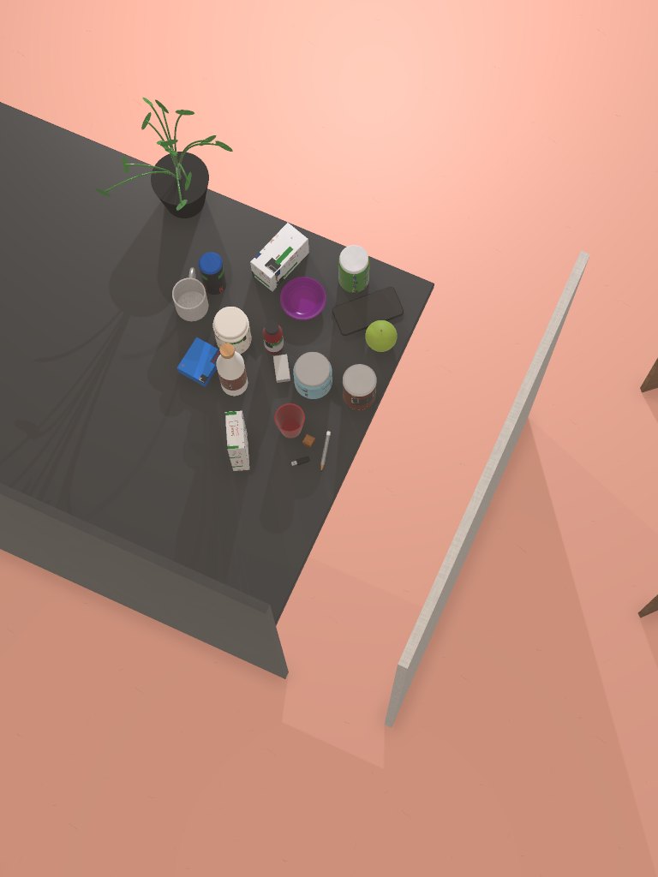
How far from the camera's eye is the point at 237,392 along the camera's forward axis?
3542 millimetres

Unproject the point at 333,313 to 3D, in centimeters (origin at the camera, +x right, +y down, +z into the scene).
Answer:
(1.1, -28.4, 360.3)

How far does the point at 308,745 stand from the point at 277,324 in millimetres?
1162

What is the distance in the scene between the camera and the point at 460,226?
4.398 metres

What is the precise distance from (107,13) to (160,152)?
0.469m

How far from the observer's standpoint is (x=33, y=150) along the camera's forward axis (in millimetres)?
3730

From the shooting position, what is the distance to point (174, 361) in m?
3.584

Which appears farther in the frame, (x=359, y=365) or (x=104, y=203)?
(x=104, y=203)

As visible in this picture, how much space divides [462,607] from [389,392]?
0.610 meters

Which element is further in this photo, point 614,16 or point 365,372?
point 614,16

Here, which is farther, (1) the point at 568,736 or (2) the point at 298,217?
(2) the point at 298,217

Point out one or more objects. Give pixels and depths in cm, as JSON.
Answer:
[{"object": "bottle", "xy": [231, 371], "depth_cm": 341.3}, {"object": "box", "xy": [237, 440], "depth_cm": 334.4}]

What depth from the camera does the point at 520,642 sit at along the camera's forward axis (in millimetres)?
4084

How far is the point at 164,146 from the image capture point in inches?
131.18

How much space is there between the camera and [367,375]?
136.01 inches

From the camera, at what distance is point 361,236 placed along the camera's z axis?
439.3cm

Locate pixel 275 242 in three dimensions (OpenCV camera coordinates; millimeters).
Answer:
(-120, -439, 3572)

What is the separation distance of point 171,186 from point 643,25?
5.609 ft
